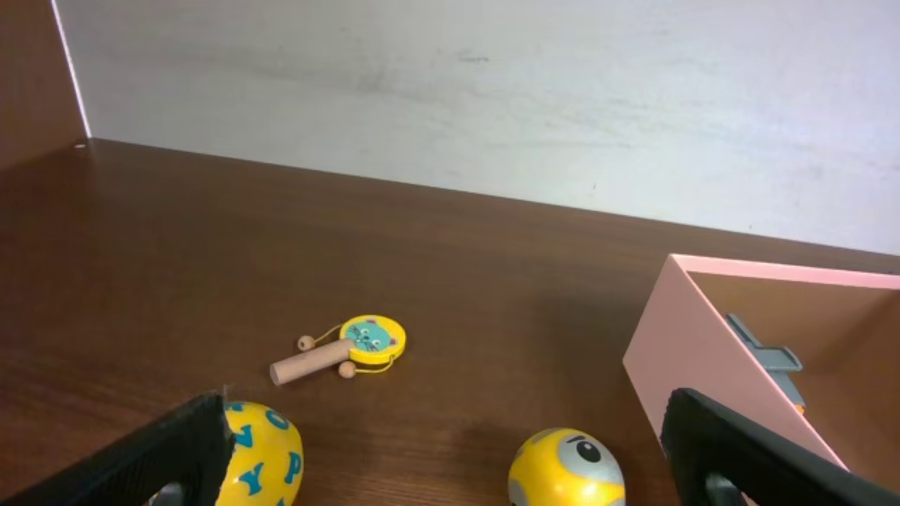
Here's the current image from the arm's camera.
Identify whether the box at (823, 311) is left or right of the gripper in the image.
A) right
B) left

A)

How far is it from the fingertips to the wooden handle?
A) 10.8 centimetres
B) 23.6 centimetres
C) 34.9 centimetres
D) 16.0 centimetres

B)

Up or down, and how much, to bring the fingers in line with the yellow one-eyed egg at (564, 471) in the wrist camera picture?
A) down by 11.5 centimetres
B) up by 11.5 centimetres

A)

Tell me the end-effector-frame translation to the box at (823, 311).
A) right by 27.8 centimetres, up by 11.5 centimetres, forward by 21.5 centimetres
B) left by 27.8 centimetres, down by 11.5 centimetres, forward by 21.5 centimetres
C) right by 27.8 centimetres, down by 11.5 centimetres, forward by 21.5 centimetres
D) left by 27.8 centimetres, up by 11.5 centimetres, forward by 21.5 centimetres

C)

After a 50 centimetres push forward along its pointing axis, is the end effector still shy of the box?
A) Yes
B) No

B)

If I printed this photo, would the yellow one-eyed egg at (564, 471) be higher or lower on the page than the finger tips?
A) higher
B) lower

B)

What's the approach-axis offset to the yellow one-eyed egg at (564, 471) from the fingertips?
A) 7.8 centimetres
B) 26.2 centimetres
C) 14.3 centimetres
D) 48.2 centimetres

A)

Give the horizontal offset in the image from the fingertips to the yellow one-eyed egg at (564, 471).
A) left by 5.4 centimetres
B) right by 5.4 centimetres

B)

